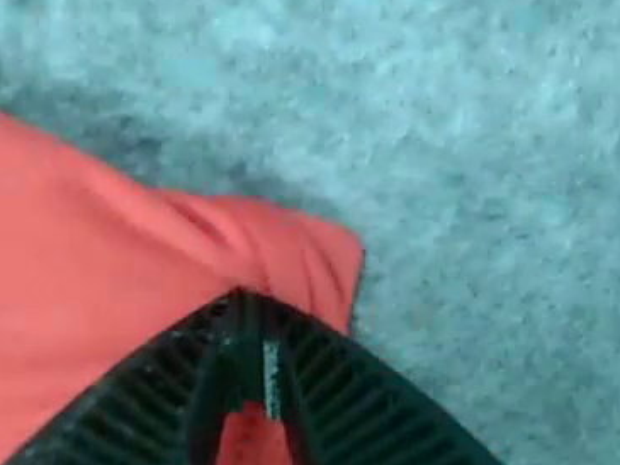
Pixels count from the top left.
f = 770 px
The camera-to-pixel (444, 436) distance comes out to 9.8 cm.
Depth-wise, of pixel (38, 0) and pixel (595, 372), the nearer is pixel (38, 0).
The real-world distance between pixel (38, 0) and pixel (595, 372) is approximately 10.8 cm.
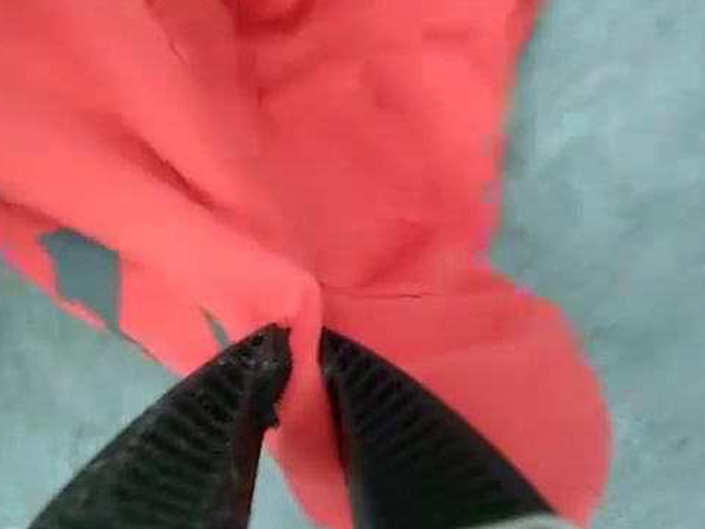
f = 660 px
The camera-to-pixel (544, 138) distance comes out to 22.8 cm.
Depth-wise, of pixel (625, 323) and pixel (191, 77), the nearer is pixel (191, 77).
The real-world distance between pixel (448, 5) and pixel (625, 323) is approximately 13.7 cm.
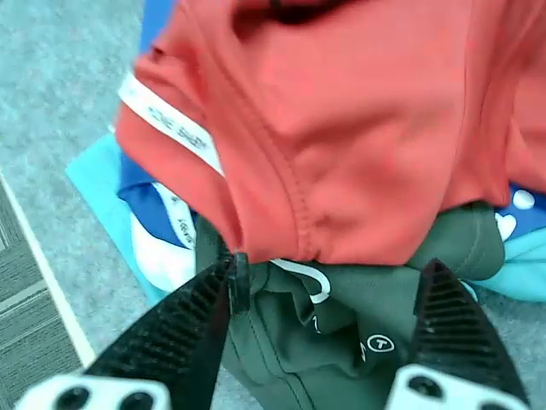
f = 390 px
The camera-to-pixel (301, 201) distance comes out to 15.2 cm.
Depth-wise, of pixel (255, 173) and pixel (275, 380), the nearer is pixel (255, 173).
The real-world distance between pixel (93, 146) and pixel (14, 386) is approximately 119.5 cm.
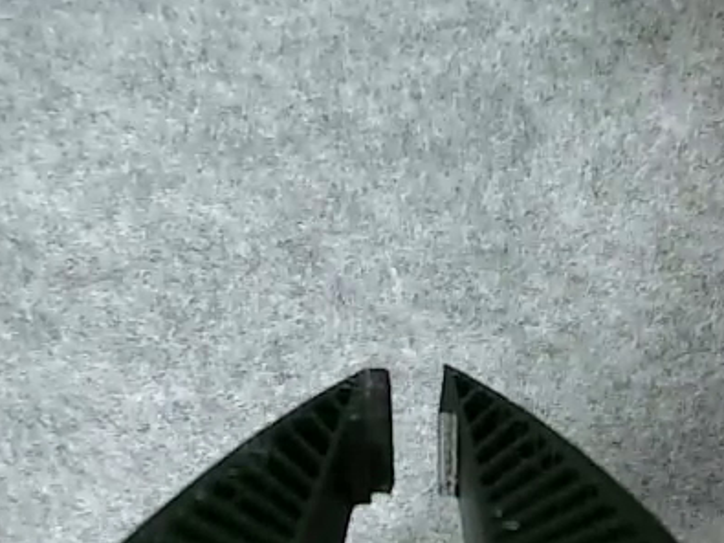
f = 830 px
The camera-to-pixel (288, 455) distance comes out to 11.4 cm.
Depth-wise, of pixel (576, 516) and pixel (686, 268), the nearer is pixel (576, 516).
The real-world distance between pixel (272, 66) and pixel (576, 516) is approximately 12.5 cm.
